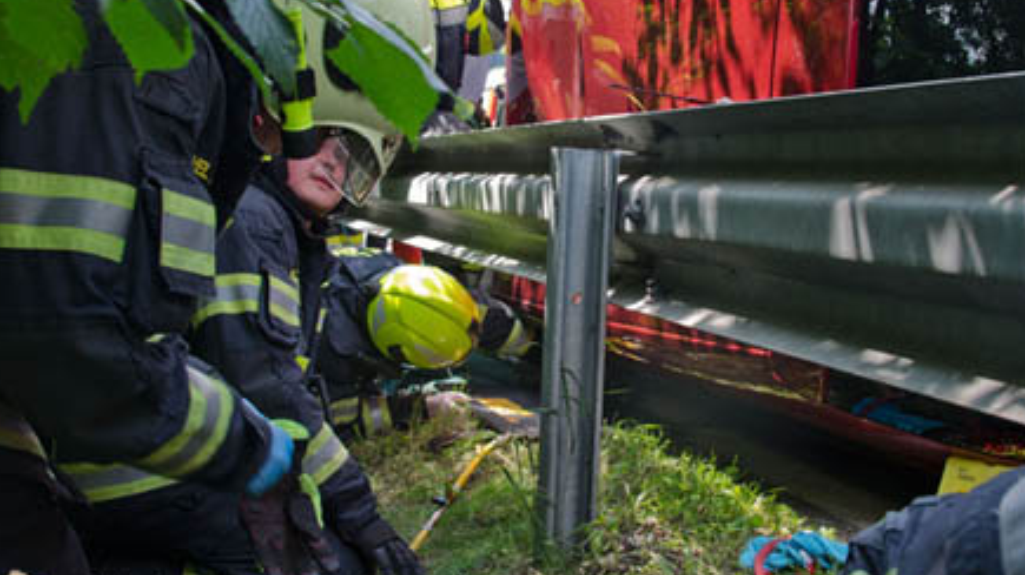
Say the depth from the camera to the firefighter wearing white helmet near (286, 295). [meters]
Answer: The camera is 1.39 m from the firefighter wearing white helmet near (286, 295).
